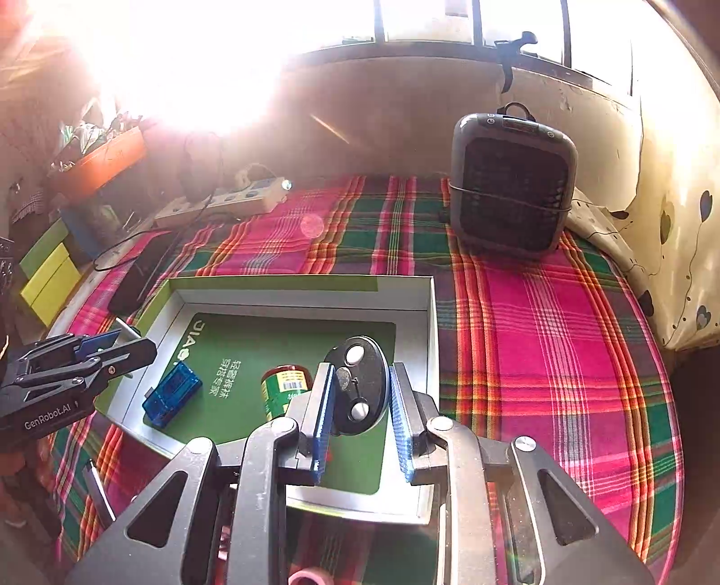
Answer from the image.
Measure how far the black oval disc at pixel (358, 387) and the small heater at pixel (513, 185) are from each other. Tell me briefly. That's roughly 20.5 cm.
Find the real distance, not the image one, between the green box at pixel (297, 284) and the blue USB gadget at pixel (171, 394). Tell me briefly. Straight line: 12.8 cm.
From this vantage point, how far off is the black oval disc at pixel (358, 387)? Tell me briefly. Somewhere near 11.1 cm.
